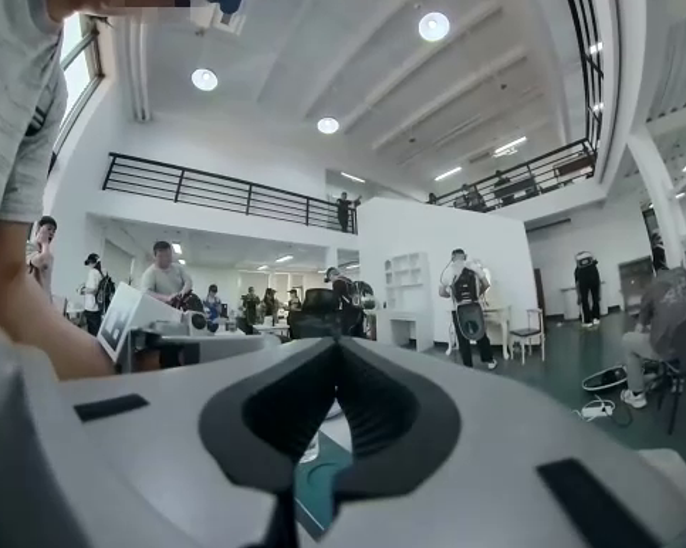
> ok so the spot at pixel (524, 240) and the spot at pixel (475, 254), which one is further away from the camera in this shot
A: the spot at pixel (475, 254)
B: the spot at pixel (524, 240)
A
> Estimate the camera's range to the spot at pixel (375, 77).
A: 4.0 m
B: 2.0 m
A
> Is the spot at pixel (273, 80) at less than 8 m from the camera?
A: Yes
B: No
A
> Length of the straight line joining the spot at pixel (310, 148) and the spot at pixel (524, 240)?
A: 2.4 m
B: 5.8 m
C: 3.8 m
B
> Is the spot at pixel (271, 77) further back in the scene than the spot at pixel (310, 148)?
A: Yes
B: No
B
> i need the depth for the spot at pixel (334, 233)
A: 5.7 m
B: 8.8 m
A
> Let me check the distance from the spot at pixel (273, 80) to the spot at pixel (375, 77).
A: 2.7 m
B: 0.8 m
C: 0.4 m
D: 1.4 m
A
